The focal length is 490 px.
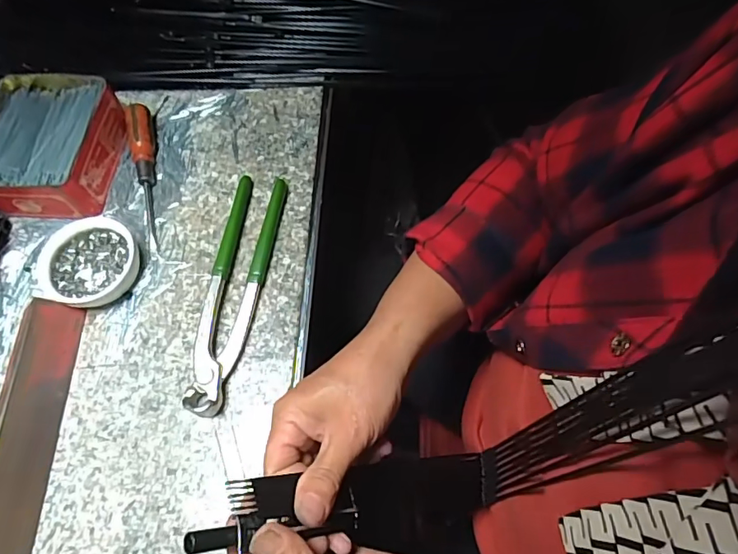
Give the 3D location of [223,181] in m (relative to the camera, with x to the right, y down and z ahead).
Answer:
(-0.130, -0.085, 0.443)

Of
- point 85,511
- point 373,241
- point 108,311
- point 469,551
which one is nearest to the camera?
point 85,511

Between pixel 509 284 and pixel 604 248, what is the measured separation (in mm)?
111

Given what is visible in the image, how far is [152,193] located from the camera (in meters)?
0.438

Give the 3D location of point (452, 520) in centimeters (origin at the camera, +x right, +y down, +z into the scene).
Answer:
(7.9, 23.1, 46.9)

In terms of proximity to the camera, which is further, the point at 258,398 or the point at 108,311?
the point at 108,311

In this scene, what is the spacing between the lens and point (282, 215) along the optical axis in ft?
1.390

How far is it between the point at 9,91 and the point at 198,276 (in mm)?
257

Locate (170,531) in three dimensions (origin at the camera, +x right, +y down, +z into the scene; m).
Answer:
(-0.128, 0.165, 0.320)

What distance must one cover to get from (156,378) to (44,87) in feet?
0.990

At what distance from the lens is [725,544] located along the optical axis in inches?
7.25

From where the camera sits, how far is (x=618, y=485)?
0.243m

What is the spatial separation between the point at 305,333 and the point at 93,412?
0.161m

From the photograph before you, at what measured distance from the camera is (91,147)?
0.418 metres

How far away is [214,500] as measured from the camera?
32.5 cm

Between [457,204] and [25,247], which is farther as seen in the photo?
[25,247]

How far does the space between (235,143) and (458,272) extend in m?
0.253

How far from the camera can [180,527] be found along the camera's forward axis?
1.053 feet

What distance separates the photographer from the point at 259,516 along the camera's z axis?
25.8cm

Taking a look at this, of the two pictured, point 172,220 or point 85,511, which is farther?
point 172,220

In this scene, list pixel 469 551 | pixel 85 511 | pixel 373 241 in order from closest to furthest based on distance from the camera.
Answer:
pixel 85 511
pixel 469 551
pixel 373 241

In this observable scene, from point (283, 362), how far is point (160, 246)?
0.151 metres

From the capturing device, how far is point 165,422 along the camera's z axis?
0.350m
